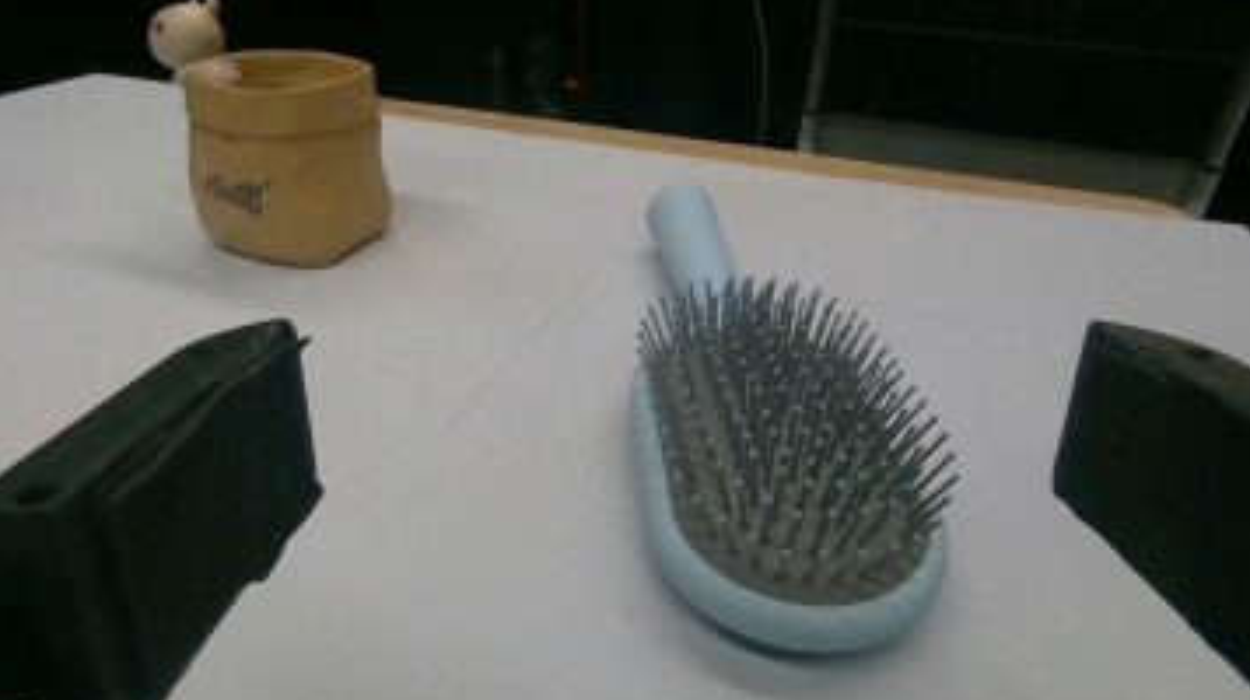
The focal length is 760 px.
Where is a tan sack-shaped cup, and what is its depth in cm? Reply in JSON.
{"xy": [288, 159], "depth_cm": 30.3}
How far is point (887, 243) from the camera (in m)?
0.360
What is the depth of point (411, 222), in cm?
37.5
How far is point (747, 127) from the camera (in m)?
1.777
